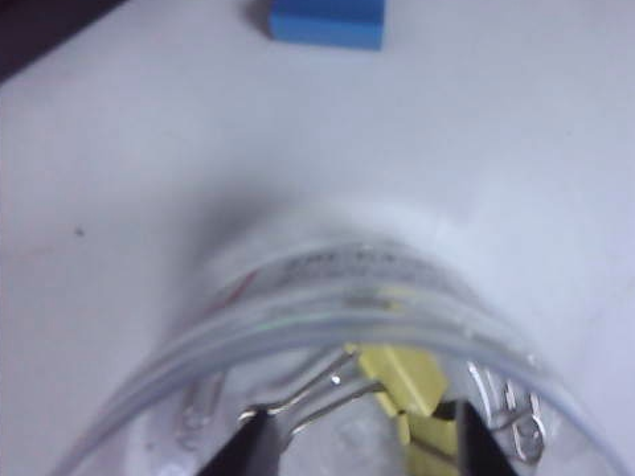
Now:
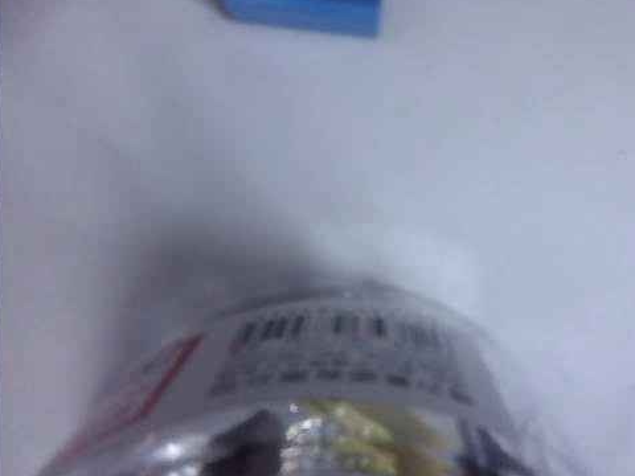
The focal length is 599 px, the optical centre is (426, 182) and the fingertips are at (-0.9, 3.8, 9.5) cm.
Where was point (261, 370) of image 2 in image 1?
[311, 273]
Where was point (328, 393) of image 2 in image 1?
[359, 280]
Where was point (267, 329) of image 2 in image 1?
[309, 260]
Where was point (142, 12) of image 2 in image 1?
[208, 36]
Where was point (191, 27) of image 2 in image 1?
[244, 45]
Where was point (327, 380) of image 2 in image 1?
[358, 275]
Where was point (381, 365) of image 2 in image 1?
[394, 272]
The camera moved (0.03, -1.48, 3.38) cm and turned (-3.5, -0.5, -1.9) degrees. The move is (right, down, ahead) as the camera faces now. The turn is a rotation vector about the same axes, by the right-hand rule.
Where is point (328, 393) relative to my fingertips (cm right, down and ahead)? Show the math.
In image 1: (359, 280)
Lens distortion: small
With the camera's turn undone = (359, 280) rotated by (3.5, 0.5, 1.9) degrees = (362, 241)
Disparity in y = 241 - 393 = -152 px
Pixels from centre = 241 - 182 = 59 px
Depth = (focal length * move down - pixels from centre * move ahead) / disparity = (599 * (-1.48) - 59 * 3.38) / (-152) = (-886.52 - 199.42) / (-152) = -1085.94 / (-152) = 7.1 cm
Right of the camera = (x - centre x) * depth / focal length = (328 - 426) * 7.1 / 599 = -1.2 cm
Down from the camera = (y - centre y) * depth / focal length = (393 - 182) * 7.1 / 599 = 2.5 cm
From the fingertips = (right, down, depth) - fingertips = (-1.2, 2.5, 7.1) - (-0.9, 3.8, 9.5) = (-0.3, -1.3, -2.4) cm
Between the fingers? no
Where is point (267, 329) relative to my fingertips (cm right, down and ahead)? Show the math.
In image 1: (309, 260)
Lens distortion: small
With the camera's turn undone = (309, 260) rotated by (3.5, 0.5, 1.9) degrees = (313, 219)
Disparity in y = 219 - 329 = -110 px
Pixels from centre = 219 - 182 = 37 px
Depth = (focal length * move down - pixels from centre * move ahead) / disparity = (599 * (-1.48) - 37 * 3.38) / (-110) = (-886.52 - 125.06) / (-110) = -1011.58 / (-110) = 9.2 cm
Right of the camera = (x - centre x) * depth / focal length = (267 - 426) * 9.2 / 599 = -2.4 cm
Down from the camera = (y - centre y) * depth / focal length = (329 - 182) * 9.2 / 599 = 2.3 cm
From the fingertips = (right, down, depth) - fingertips = (-2.4, 2.3, 9.2) - (-0.9, 3.8, 9.5) = (-1.5, -1.5, -0.3) cm
Between the fingers? maybe
